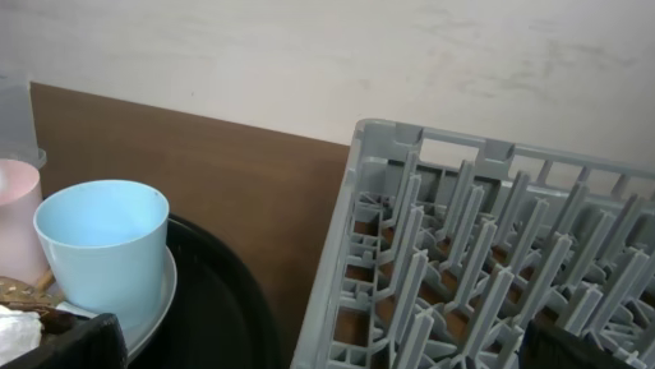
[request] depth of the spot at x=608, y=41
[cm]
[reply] ~50.2 centimetres
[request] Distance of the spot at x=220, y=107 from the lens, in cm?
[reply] ~65.5 centimetres
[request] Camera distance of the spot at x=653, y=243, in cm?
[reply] ~40.8 centimetres
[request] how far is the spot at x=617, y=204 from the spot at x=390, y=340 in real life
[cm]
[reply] ~29.3 centimetres
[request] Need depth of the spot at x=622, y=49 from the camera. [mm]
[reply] ~504 millimetres
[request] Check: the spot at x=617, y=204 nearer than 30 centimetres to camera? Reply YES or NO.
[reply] NO
